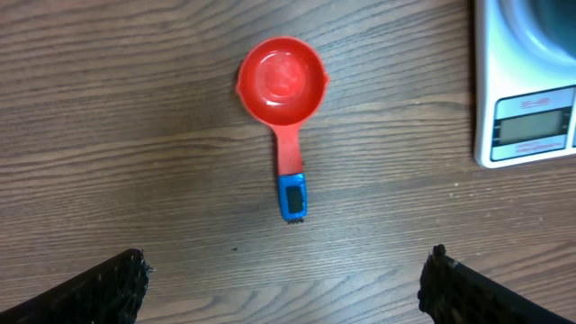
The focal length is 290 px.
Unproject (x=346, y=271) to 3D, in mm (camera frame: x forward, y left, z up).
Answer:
(286, -56, -107)

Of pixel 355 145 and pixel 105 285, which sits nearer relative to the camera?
pixel 105 285

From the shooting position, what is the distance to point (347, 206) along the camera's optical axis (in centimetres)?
27.0

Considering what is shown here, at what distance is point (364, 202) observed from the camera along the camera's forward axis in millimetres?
270

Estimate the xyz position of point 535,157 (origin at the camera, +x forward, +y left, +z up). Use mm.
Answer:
(254, -217, 5)

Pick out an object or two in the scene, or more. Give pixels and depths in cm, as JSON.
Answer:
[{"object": "scoop", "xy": [288, 148], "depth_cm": 23.0}]

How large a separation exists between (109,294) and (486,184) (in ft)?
1.003

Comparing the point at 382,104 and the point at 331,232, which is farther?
the point at 331,232

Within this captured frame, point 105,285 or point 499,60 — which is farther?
point 499,60

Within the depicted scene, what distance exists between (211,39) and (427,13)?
0.577 feet

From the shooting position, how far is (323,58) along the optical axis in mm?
239

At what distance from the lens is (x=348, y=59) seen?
0.241 m

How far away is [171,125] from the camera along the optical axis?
24.4 cm

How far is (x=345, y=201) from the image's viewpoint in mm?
269

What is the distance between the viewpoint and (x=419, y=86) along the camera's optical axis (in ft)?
0.816

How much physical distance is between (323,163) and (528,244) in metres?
0.229

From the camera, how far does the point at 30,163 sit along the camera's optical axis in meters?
0.245

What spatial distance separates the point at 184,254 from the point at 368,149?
0.639 ft
